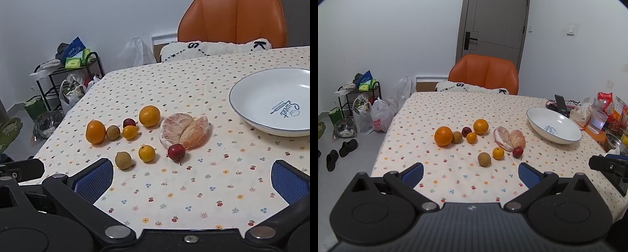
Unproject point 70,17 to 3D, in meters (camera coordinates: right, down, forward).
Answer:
(-0.769, -0.917, 1.933)

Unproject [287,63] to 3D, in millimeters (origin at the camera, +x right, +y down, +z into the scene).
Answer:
(321, -149, 524)

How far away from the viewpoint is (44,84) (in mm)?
2225

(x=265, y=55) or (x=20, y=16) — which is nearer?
(x=265, y=55)

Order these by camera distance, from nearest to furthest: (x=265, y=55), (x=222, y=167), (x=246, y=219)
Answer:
(x=246, y=219) < (x=222, y=167) < (x=265, y=55)

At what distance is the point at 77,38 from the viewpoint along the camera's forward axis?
198.8 cm

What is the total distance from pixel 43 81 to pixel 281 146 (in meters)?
2.310

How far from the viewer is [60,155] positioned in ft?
1.479

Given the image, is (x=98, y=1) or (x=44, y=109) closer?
(x=98, y=1)

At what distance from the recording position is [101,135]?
438 mm

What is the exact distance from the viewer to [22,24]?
205.3 cm

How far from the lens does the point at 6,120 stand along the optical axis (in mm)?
2551

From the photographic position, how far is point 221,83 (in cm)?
52.8

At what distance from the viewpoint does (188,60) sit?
695 millimetres

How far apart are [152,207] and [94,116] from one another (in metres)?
0.303

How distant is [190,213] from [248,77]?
288 mm

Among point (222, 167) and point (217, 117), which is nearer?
point (222, 167)

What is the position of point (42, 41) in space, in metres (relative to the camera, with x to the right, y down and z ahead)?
(-1.116, -0.779, 2.122)

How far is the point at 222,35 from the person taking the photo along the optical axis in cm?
95.7

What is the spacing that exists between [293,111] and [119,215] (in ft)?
1.043

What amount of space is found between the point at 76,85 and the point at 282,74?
173.5 centimetres

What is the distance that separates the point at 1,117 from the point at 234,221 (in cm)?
298.9

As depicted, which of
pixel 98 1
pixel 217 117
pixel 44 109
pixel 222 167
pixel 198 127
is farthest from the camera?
pixel 44 109
